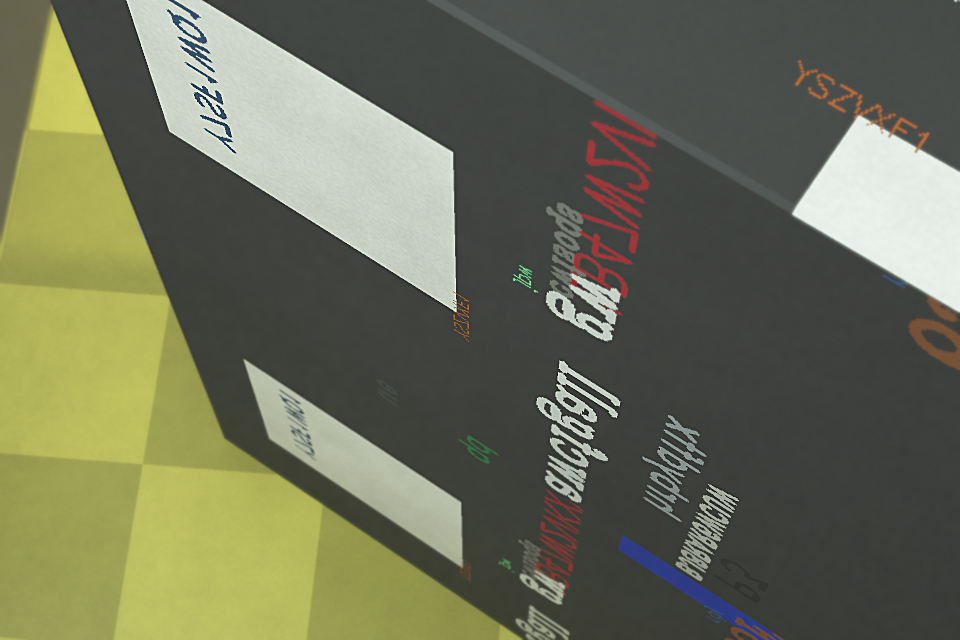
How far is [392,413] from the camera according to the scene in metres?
0.352

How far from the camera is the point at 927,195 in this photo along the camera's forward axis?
191 millimetres

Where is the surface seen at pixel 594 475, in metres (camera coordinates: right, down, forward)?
(0.020, 0.027, 0.306)

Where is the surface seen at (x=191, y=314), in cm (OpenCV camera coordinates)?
(-6.4, -0.1, 38.5)

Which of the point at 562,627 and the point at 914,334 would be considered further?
the point at 562,627

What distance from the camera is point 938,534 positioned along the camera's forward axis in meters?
0.237

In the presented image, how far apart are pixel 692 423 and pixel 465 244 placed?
43 millimetres

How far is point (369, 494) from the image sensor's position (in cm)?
42.2

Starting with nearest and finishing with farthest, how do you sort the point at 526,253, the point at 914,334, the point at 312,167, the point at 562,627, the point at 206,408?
the point at 914,334
the point at 526,253
the point at 312,167
the point at 562,627
the point at 206,408

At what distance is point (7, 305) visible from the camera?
19.21 inches

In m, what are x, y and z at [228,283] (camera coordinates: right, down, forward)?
(-0.050, -0.007, 0.347)

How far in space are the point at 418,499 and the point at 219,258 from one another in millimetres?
88

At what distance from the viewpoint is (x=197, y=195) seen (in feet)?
1.027

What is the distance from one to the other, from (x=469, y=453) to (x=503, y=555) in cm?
5.7

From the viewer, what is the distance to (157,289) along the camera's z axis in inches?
19.29

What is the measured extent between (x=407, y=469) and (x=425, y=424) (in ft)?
0.128

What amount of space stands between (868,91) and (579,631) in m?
0.233

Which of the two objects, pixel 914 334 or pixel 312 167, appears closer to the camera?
pixel 914 334

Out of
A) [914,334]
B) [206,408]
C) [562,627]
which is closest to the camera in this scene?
[914,334]

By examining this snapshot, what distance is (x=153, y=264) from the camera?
0.493 m

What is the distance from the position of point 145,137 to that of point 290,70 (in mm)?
70

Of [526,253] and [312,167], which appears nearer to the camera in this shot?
[526,253]

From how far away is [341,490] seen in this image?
0.437 m
